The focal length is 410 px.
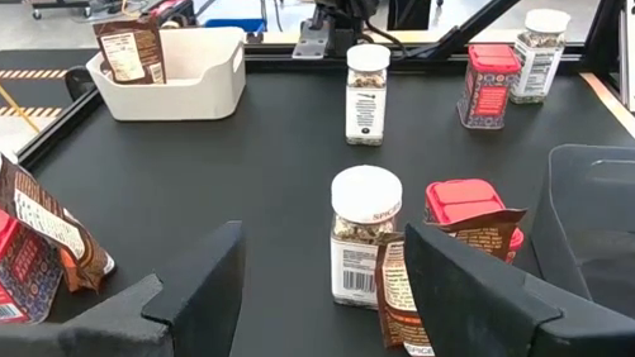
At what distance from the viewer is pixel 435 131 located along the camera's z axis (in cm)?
51.2

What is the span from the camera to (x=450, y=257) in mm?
84

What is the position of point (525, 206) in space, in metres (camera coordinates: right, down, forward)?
(0.196, 0.027, 0.404)

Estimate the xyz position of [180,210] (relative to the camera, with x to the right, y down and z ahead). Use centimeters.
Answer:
(-14.0, 3.3, 41.0)

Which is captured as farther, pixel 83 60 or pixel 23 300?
pixel 83 60

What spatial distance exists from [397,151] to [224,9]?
3.596 metres

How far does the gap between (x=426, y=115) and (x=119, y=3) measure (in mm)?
4402

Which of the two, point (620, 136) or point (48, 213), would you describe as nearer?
point (48, 213)

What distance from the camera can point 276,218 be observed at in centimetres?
39.9

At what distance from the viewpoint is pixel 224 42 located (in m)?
0.589

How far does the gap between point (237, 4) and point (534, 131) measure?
3715 mm

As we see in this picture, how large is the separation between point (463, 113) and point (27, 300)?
49.2 centimetres

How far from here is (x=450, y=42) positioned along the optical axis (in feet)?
2.015

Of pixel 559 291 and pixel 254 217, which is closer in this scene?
pixel 559 291

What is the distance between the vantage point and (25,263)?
0.298 metres

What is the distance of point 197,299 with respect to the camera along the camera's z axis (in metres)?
0.067

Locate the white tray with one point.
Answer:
(194, 87)

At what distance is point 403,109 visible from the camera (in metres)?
0.553
